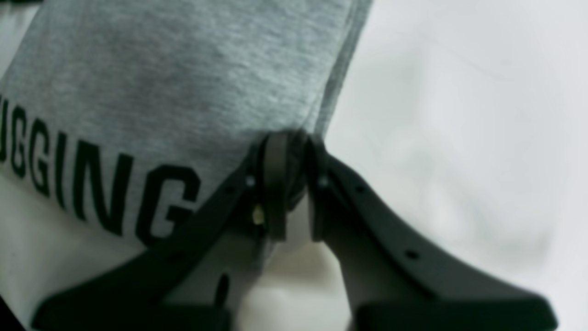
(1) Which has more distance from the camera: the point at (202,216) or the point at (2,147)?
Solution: the point at (2,147)
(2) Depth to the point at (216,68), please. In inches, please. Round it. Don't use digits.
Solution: four inches
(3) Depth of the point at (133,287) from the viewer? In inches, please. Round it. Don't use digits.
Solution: two inches
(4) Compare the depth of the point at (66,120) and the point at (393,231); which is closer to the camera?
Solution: the point at (393,231)
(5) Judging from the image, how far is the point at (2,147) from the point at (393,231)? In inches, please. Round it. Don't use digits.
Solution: seven inches
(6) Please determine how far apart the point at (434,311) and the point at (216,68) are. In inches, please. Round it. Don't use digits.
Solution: four inches
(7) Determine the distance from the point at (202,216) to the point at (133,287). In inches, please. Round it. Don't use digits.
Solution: one inch
